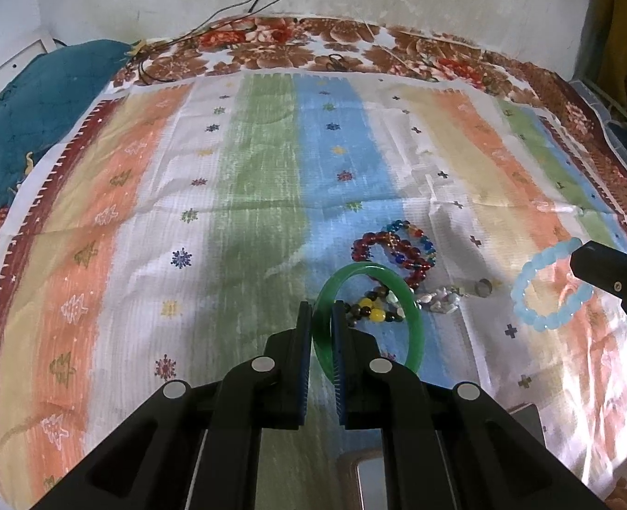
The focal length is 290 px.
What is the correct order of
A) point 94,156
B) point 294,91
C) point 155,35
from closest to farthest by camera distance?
point 94,156
point 294,91
point 155,35

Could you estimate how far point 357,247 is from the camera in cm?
29.4

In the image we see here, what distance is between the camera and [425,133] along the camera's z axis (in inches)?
16.78

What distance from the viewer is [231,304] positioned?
0.823 feet

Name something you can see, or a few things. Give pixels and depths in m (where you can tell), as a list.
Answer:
- multicoloured bead bracelet (422, 240)
- teal cloth cushion (33, 121)
- striped pastel plastic mat (153, 224): 0.294 m
- dark red bead bracelet (373, 249)
- smooth green glass bangle (415, 330)

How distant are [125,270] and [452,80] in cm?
81.7

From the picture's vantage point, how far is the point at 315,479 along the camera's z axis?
167 mm

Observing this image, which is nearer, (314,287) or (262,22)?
(314,287)

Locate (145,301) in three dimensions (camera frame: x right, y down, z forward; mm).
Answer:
(-164, 47, 241)

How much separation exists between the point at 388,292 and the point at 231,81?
1.730 ft

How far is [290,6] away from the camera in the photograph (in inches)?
23.78

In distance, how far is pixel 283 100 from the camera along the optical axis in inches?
17.96

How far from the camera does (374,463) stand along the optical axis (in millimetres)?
129

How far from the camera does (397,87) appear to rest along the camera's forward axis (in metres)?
0.532

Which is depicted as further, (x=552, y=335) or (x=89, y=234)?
(x=89, y=234)

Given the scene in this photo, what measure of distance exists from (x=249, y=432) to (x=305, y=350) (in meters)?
0.038

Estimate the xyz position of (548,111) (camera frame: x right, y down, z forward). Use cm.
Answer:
(78.2, -46.9, 61.1)

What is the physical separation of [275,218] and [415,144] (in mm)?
259
